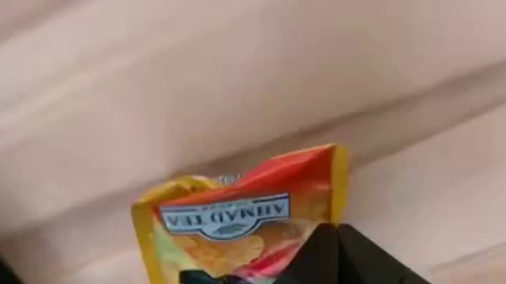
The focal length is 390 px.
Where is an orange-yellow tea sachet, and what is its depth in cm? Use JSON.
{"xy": [222, 228], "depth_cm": 10.8}
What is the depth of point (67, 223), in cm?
12.4
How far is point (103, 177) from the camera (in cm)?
11.6
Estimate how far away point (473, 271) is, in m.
0.12
